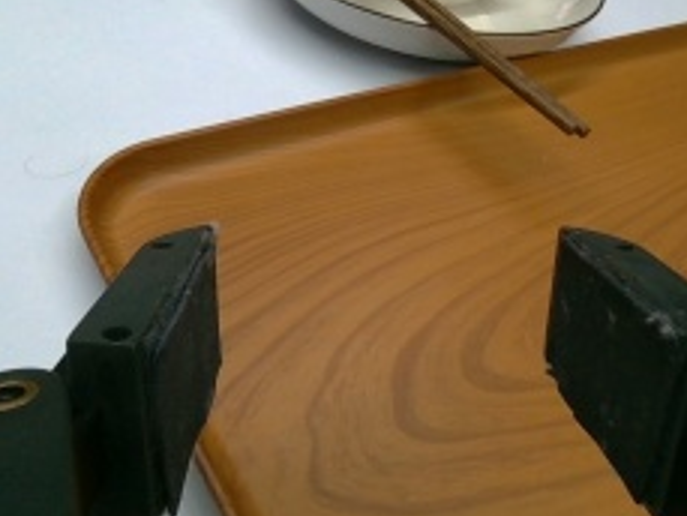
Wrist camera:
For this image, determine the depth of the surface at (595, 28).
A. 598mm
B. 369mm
B. 369mm
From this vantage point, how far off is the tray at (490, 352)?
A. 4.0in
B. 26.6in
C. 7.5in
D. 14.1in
C. 7.5in
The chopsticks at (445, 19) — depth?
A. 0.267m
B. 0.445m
A. 0.267m
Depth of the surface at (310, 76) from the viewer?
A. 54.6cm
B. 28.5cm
B. 28.5cm
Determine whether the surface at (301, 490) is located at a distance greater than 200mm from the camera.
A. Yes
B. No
B. No
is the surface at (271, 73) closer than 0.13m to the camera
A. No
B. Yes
A. No
